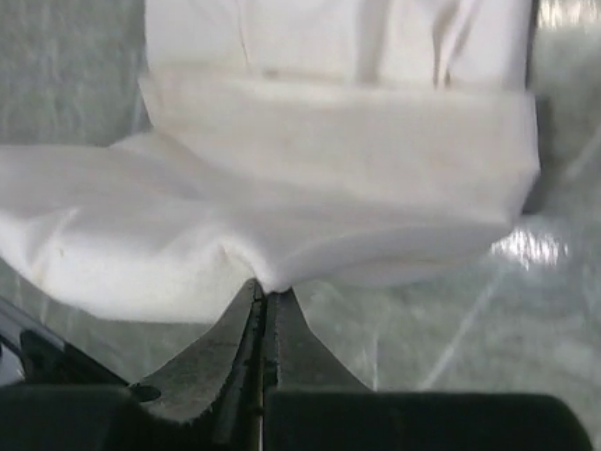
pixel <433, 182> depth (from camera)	0.265 metres
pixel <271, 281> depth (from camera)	0.135 metres
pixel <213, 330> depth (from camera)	0.105 metres
